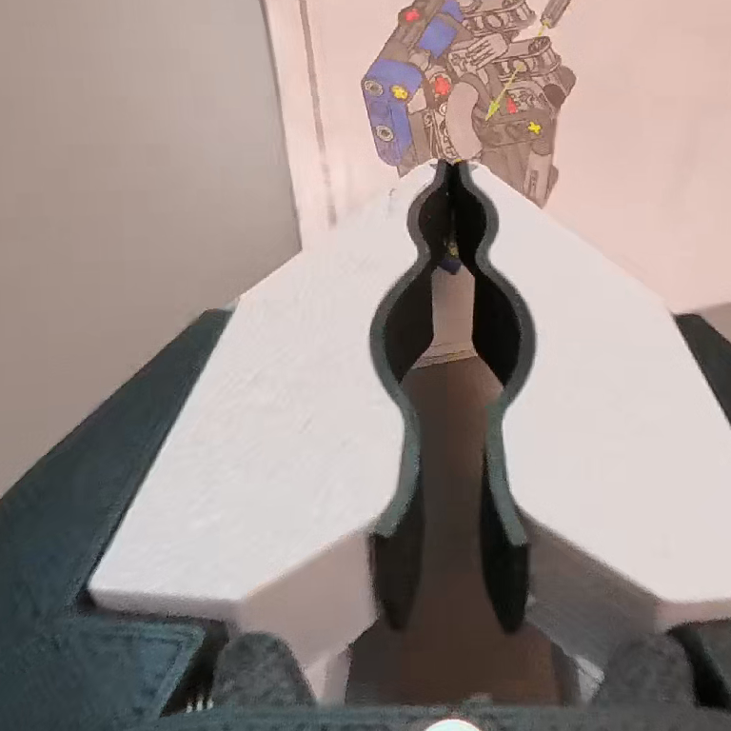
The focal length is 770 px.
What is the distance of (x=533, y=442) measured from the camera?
7.9cm

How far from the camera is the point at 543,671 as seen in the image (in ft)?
0.518

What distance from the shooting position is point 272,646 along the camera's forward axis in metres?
0.066

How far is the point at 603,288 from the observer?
0.096 meters

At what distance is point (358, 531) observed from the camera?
73mm

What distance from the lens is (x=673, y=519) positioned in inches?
2.78
